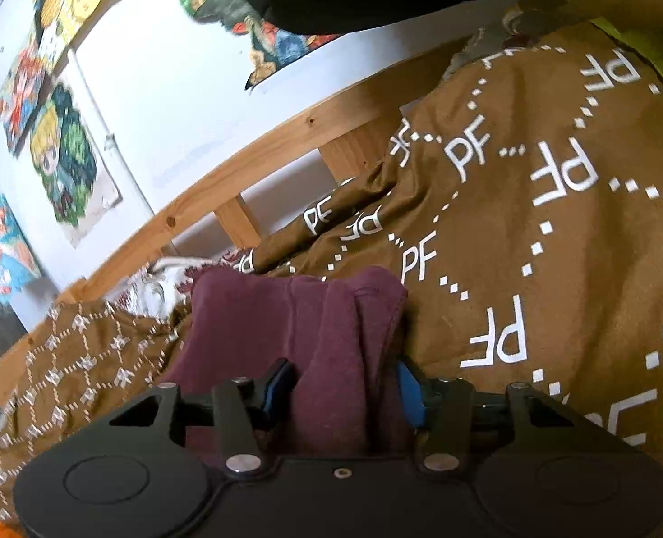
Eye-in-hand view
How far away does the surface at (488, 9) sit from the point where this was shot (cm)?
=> 34.0
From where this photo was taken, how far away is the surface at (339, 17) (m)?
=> 0.193
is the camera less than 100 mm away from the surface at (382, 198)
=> No
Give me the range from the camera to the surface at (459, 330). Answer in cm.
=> 14.2
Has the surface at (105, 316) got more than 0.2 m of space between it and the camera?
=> Yes
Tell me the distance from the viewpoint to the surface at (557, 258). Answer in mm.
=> 107
